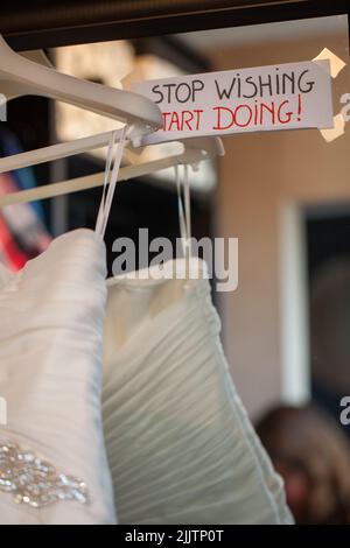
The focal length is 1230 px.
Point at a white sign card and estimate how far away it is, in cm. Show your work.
Position in the image: (242, 100)
Endpoints: (134, 91), (330, 93)
Size in the image = √((330 - 134)² + (93 - 91)²) = 196 px
True size ≈ 21.4 cm
Distance = focal length · true size / size in the image = 1230 · 21.4 / 196 = 134.3 cm
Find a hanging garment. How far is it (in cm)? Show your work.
Position in the image: (177, 411)
Endpoints: (138, 273), (212, 522)
Size in the image = √((212 - 138)² + (522 - 273)²) = 260 px
True size ≈ 30.4 cm
Distance = focal length · true size / size in the image = 1230 · 30.4 / 260 = 143.8 cm
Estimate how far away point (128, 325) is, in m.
1.46
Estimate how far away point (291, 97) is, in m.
1.33
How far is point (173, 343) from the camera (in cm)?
141.9
